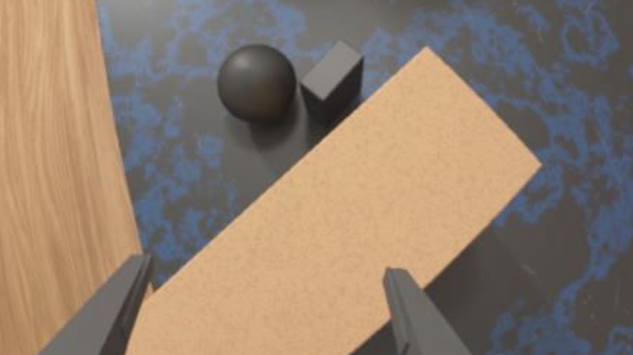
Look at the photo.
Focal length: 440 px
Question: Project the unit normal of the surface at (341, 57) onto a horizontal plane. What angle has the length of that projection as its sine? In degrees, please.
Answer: 0

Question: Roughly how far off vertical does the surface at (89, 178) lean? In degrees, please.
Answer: 90

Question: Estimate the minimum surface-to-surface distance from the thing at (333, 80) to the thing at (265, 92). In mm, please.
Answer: 7

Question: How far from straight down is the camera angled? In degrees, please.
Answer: 10

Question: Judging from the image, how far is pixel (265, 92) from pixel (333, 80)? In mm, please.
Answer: 46

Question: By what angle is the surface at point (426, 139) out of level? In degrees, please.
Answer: 0

